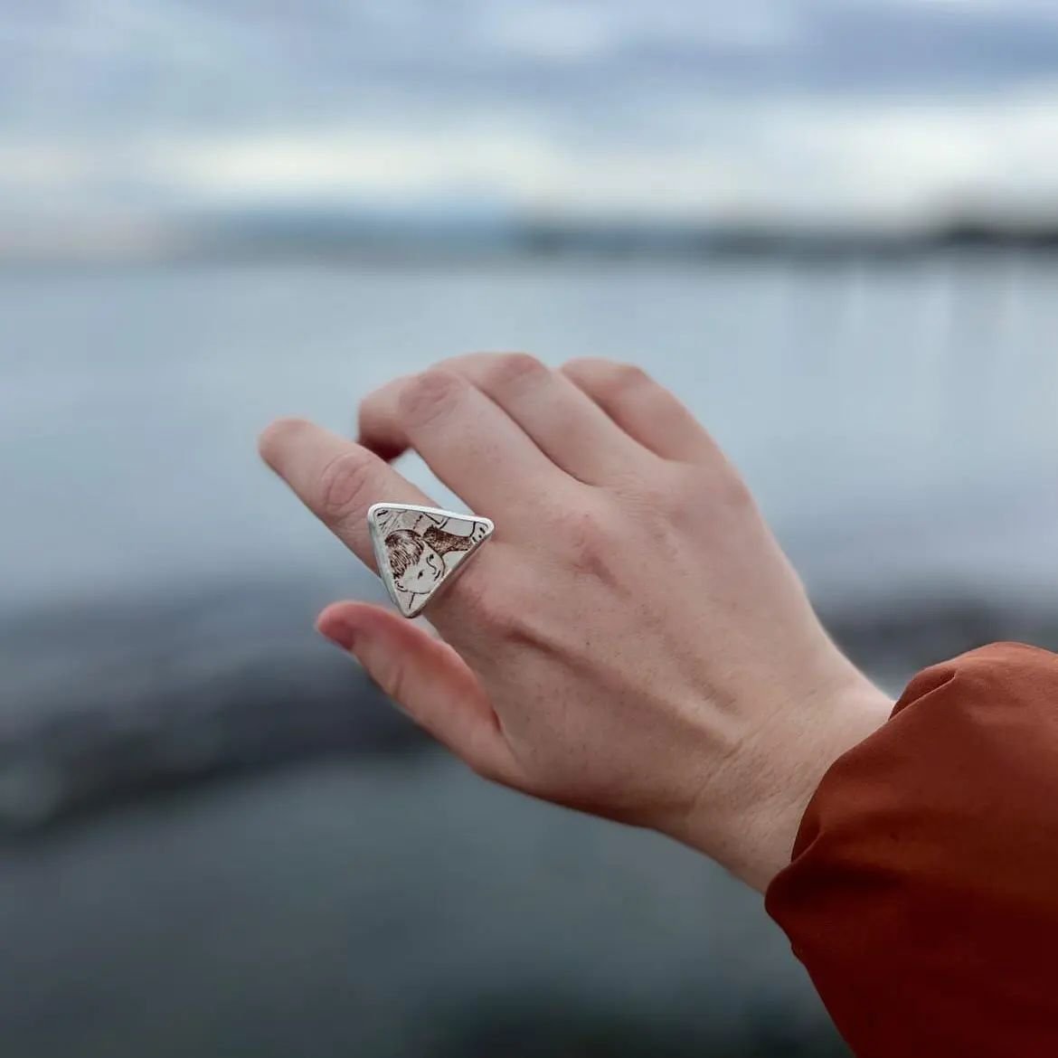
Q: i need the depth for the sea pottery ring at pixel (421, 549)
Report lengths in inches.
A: About 10.4 in from the camera.
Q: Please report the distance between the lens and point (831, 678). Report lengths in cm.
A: Its depth is about 27.9 cm.
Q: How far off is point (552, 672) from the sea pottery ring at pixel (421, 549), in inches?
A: 1.2 in
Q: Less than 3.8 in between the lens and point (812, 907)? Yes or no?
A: No
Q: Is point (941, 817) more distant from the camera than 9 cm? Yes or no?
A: Yes
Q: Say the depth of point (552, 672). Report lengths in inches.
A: Roughly 10.5 in from the viewpoint.
